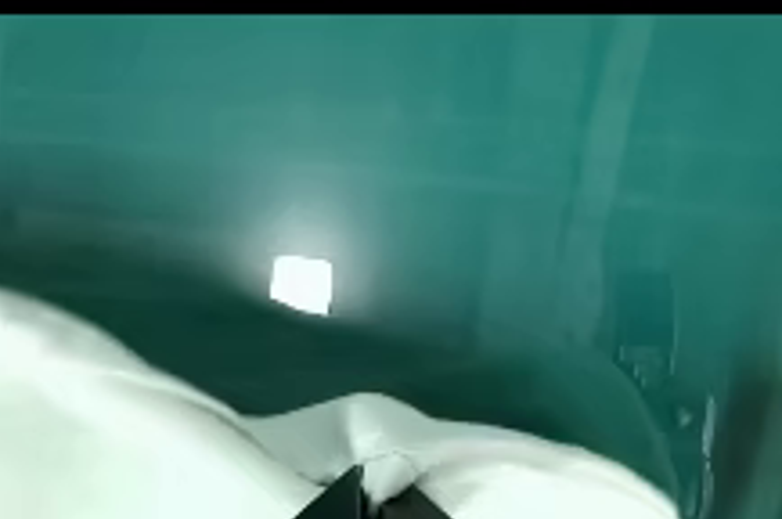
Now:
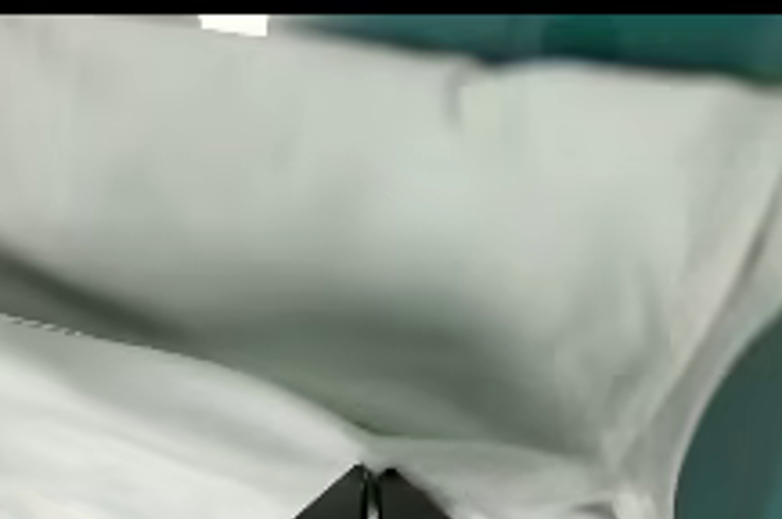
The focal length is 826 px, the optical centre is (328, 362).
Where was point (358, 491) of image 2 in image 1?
on the gripper
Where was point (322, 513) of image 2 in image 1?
on the gripper
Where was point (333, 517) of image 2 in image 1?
on the gripper
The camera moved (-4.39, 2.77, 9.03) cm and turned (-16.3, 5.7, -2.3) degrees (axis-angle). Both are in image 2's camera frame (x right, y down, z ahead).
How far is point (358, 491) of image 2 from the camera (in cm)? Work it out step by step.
In image 1: it moves with the camera, so can't triangulate
Depth ≈ 15.1 cm
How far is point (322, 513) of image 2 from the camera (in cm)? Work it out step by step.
In image 1: it moves with the camera, so can't triangulate
Depth ≈ 14.0 cm
